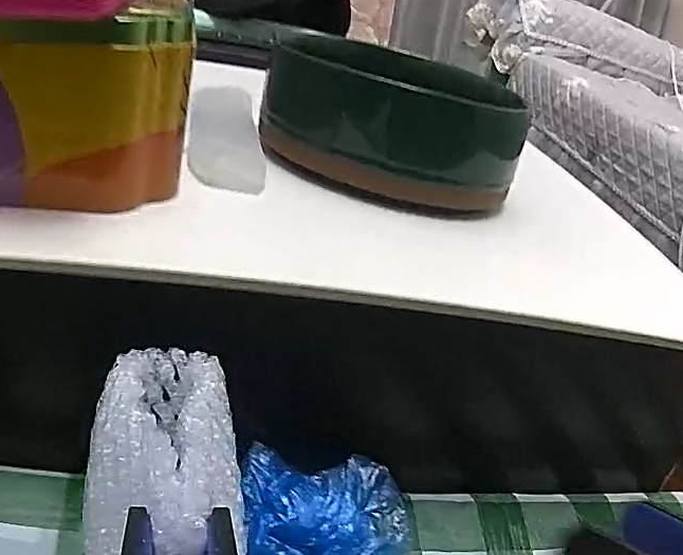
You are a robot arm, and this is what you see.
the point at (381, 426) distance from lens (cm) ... 26.1
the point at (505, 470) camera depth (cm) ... 29.1
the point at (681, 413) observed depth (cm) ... 30.4
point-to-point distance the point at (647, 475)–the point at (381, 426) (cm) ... 17.7
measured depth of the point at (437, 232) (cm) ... 29.6
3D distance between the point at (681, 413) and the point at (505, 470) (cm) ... 10.6
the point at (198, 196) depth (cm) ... 26.8
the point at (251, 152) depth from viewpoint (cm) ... 31.8
